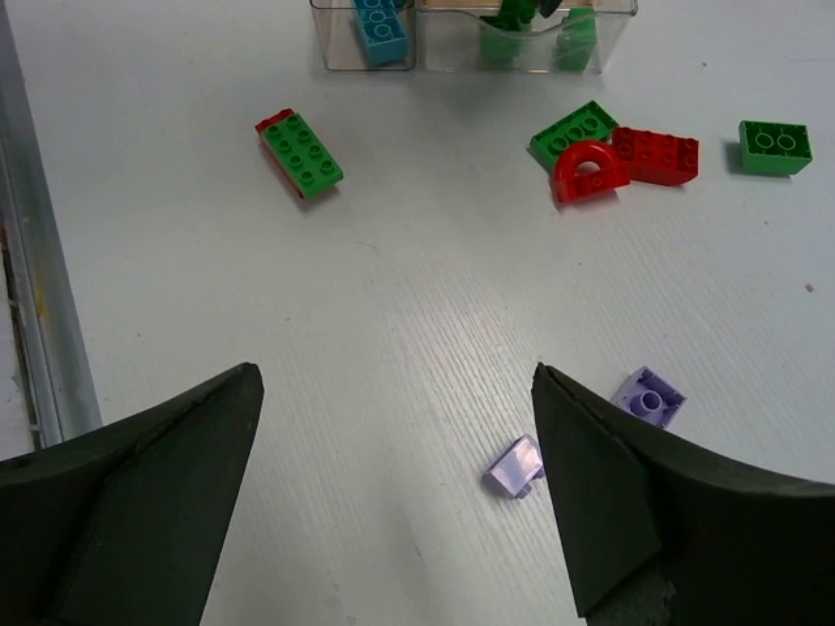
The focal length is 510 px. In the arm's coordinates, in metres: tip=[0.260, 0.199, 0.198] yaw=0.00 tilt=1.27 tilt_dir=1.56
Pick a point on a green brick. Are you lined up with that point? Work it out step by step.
Green brick: pixel (775, 149)
Spot straight below the gripper: (402, 456)
Offset right in the picture: about 0.277 m
Offset up in the picture: about 0.221 m
Picture right, in the arm's axes = (cos(yaw), sin(yaw)) = (cos(0.00), sin(0.00)) = (1.000, 0.000)
Picture up, in the arm's axes = (-sin(yaw), cos(yaw)) = (0.000, 1.000)
Move = offset right * picture right + offset up * picture up = 0.277 * (1.000, 0.000) + 0.221 * (0.000, 1.000) = (0.277, 0.221) m
Target = tip + move = (0.260, 0.199) + (0.277, 0.221) = (0.537, 0.420) m
Length of the move = sqrt(0.277^2 + 0.221^2) = 0.354 m
Lined up (within 0.02 m)? 0.354 >= 0.02, so no
